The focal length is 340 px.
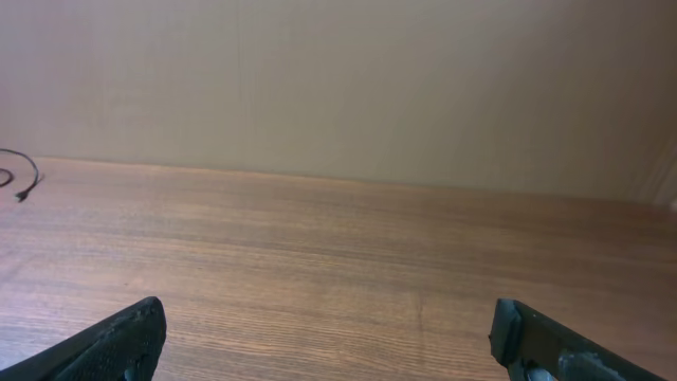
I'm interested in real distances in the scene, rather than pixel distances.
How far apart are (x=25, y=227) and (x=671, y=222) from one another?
0.941 metres

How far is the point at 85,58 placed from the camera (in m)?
0.588

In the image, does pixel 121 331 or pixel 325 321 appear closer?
pixel 121 331

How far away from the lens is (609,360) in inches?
2.45

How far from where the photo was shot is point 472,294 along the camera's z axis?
37.4 cm

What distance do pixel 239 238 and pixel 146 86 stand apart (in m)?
0.353

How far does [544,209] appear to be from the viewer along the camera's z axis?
558mm

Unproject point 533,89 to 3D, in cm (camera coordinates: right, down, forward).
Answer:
(31.4, -15.9, 53.9)

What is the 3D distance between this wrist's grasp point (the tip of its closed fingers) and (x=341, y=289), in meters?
0.287

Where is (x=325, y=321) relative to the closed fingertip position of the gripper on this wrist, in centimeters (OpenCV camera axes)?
(-0.9, 9.3, 23.7)

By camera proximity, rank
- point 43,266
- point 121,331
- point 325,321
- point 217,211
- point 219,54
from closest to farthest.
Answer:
point 121,331 < point 325,321 < point 43,266 < point 217,211 < point 219,54

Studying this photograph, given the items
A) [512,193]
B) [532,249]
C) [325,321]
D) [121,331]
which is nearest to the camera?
[121,331]

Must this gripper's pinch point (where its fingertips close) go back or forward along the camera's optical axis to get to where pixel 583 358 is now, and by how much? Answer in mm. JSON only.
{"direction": "back", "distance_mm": 30}

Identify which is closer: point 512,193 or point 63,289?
point 63,289

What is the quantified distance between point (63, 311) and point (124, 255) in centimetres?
8.9

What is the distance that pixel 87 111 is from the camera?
2.068 ft

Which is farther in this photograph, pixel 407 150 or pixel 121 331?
pixel 407 150

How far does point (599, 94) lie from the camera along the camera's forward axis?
0.532 metres

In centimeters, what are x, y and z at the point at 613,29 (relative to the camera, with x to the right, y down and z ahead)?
(40.3, -23.3, 49.3)

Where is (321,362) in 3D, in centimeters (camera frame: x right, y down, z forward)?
(-1.2, 14.7, 29.1)

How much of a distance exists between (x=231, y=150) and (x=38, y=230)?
302 mm

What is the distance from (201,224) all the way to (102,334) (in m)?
0.431

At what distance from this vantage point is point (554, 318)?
34.6cm

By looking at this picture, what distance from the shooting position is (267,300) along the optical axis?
35.5cm

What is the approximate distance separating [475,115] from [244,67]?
1.282 feet

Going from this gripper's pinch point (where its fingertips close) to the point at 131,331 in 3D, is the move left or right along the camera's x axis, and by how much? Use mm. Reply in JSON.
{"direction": "left", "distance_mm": 47}

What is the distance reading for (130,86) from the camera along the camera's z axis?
602 millimetres
